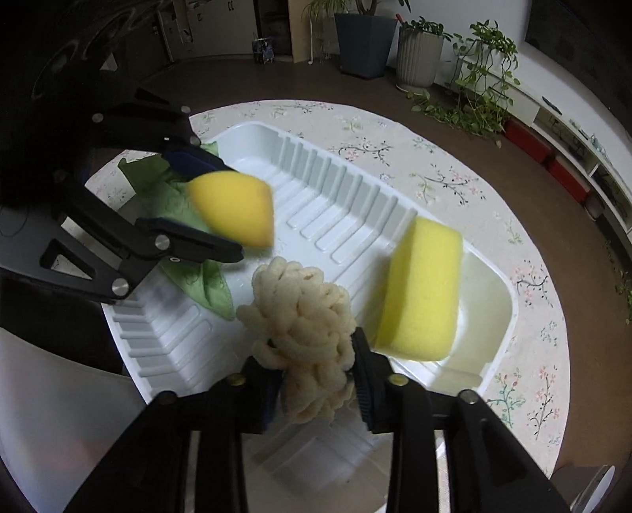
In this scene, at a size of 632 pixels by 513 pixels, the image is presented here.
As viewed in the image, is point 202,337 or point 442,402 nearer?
point 442,402

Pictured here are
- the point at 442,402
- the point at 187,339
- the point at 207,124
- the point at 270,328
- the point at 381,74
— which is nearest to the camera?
the point at 442,402

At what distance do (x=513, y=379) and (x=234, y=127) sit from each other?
0.998ft

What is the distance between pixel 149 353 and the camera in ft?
0.374

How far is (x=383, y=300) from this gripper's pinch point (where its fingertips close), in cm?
4.7

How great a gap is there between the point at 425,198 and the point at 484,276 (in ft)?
0.280

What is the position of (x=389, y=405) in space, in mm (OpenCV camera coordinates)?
(24, 43, 68)

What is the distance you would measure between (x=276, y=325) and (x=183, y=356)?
0.276 ft

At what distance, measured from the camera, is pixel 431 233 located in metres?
0.105

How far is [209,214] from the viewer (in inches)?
4.71

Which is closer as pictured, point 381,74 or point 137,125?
point 137,125

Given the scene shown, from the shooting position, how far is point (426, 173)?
193 millimetres

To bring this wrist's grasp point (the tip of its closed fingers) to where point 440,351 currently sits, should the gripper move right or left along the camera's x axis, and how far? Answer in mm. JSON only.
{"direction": "right", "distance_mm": 52}

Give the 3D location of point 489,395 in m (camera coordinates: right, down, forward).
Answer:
(0.112, 0.079, 0.114)

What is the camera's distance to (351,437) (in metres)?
0.109

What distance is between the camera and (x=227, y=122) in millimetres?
243

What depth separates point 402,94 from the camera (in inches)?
45.74

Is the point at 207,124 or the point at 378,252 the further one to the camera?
the point at 207,124

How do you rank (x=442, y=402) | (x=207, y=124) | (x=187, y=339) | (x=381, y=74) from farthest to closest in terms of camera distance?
(x=381, y=74) → (x=207, y=124) → (x=187, y=339) → (x=442, y=402)

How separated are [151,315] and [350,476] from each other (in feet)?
0.536

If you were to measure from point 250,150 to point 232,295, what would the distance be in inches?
5.50

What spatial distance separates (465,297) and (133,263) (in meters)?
0.184

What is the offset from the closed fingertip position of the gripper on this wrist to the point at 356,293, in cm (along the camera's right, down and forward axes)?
(2.3, -2.5, 1.8)

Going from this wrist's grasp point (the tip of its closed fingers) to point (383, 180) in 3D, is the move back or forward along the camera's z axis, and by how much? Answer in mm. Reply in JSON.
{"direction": "forward", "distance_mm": 59}

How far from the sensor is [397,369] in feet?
0.413

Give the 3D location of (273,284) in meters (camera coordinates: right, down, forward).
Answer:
(-0.018, 0.004, 0.100)

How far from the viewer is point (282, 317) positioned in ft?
0.302
